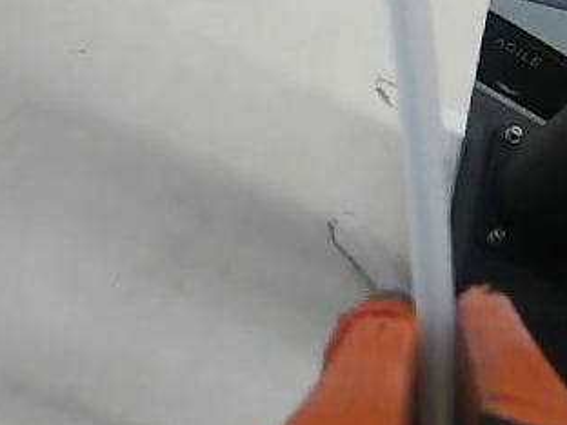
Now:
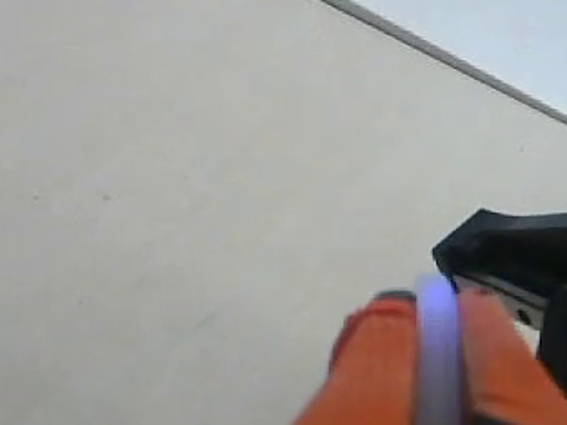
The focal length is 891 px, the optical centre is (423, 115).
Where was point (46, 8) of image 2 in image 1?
out of view
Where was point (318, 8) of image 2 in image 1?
out of view
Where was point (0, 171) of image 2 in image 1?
out of view
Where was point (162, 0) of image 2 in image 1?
out of view
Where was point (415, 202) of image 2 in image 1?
out of view
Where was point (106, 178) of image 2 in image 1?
out of view
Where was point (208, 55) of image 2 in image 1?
out of view
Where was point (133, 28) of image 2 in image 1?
out of view
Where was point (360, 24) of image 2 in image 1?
out of view
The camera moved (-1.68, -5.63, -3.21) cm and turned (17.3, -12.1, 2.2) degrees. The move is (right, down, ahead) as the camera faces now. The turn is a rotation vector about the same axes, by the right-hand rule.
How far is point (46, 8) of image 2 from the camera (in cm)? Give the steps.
Match in image 1: out of view, so can't triangulate
Depth by eye: about 60.3 cm
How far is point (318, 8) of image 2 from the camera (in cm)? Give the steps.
Match in image 1: out of view, so can't triangulate
Depth by eye: about 72.4 cm
